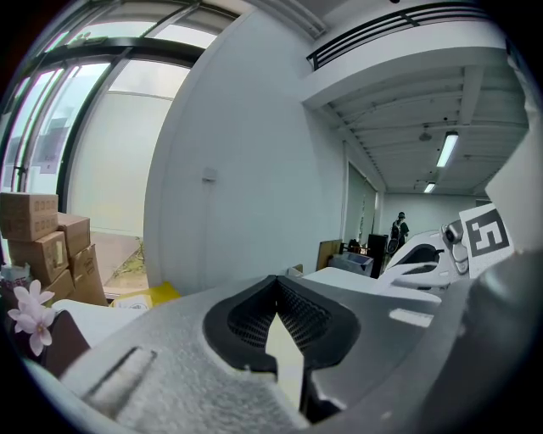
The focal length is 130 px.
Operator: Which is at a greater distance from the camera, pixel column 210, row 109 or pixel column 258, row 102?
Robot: pixel column 258, row 102
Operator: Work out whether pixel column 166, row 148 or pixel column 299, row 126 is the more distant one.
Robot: pixel column 299, row 126
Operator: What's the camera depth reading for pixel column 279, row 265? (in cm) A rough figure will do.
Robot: 116 centimetres
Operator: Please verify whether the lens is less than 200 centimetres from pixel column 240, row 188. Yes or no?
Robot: yes
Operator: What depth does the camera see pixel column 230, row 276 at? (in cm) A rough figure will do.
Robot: 88 centimetres
